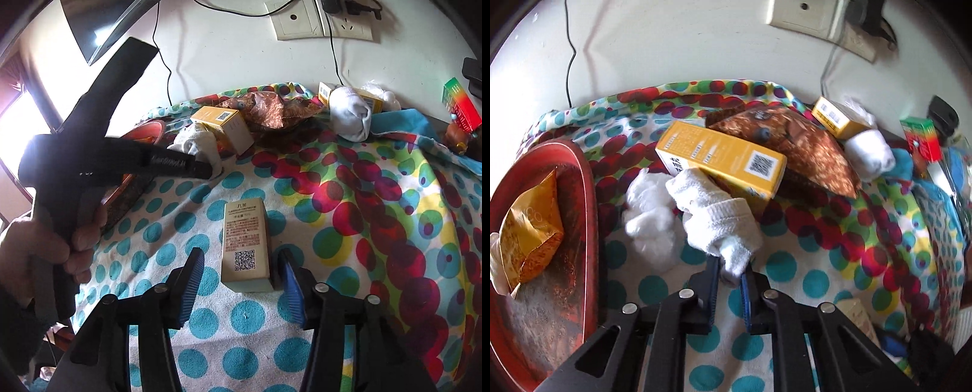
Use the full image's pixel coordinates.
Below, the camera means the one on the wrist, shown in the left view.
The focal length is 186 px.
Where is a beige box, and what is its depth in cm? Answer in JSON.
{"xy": [246, 247], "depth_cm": 11.2}
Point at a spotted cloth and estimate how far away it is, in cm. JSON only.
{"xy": [346, 211], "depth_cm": 12.9}
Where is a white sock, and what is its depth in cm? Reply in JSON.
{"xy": [200, 143], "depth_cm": 16.9}
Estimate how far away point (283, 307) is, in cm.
10.7
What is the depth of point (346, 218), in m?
0.13
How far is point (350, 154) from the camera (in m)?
0.17
